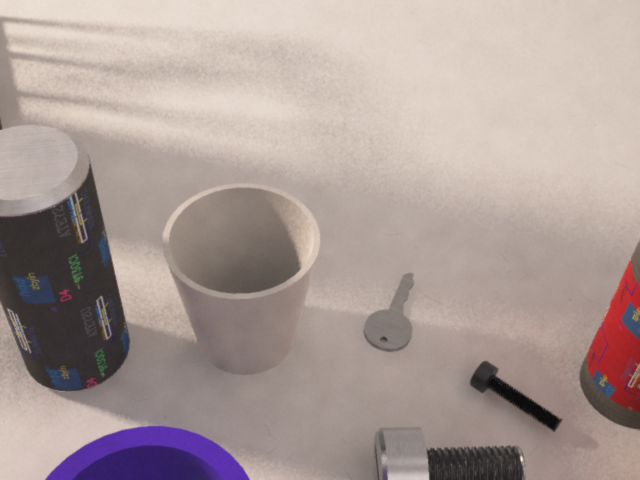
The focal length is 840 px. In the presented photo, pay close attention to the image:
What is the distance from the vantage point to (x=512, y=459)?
376 millimetres

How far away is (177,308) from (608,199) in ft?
0.904

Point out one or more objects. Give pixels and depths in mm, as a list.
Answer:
- can (57, 262): 351 mm
- key (391, 321): 456 mm

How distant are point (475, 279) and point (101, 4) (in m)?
0.377

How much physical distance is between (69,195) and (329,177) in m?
0.228

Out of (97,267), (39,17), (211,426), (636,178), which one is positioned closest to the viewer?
(97,267)

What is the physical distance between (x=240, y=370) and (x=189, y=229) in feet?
0.252

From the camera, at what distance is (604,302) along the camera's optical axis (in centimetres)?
47.4

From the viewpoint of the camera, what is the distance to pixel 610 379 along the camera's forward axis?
40.6cm

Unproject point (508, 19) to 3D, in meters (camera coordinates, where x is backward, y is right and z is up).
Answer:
(-0.665, 0.149, 0.174)

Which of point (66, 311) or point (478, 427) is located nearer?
point (66, 311)

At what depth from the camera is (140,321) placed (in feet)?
1.490

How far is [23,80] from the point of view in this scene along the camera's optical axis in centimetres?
59.2

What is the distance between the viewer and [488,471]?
1.227ft

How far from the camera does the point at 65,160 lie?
0.342 m

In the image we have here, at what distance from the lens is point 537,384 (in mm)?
435

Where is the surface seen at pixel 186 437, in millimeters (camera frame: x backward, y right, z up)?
(-355, -56, -83)

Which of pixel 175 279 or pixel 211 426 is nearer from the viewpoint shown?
pixel 175 279
